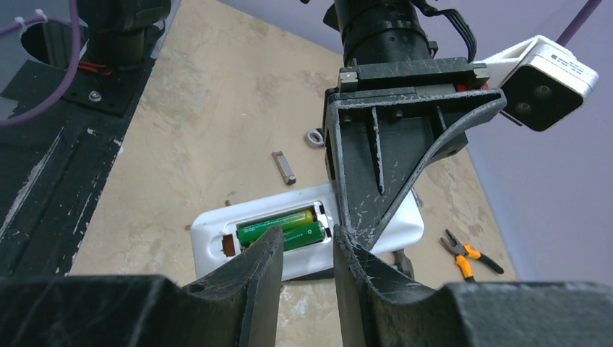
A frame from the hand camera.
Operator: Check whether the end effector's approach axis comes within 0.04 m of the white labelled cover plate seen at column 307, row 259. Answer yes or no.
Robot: Yes.
